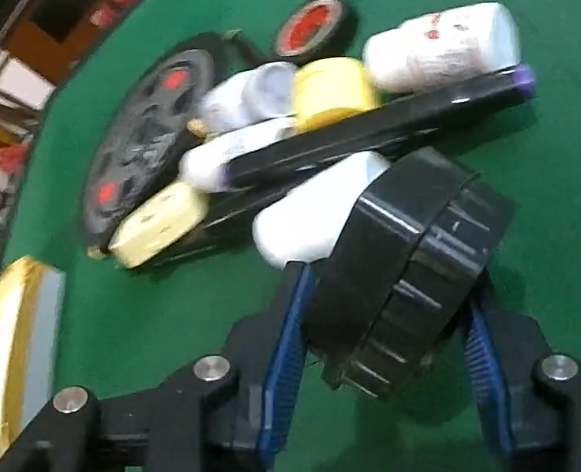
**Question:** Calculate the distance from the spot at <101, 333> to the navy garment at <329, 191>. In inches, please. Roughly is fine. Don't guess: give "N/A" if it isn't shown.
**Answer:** N/A

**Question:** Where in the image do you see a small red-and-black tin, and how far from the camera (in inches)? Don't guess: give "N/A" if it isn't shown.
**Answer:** <314, 25>, 12 inches

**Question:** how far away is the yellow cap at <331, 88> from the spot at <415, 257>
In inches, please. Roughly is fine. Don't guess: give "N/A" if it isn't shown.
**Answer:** 6 inches

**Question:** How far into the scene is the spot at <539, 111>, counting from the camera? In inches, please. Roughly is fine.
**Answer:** 7 inches

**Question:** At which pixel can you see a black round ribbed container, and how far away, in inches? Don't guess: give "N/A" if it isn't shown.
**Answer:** <409, 270>, 3 inches

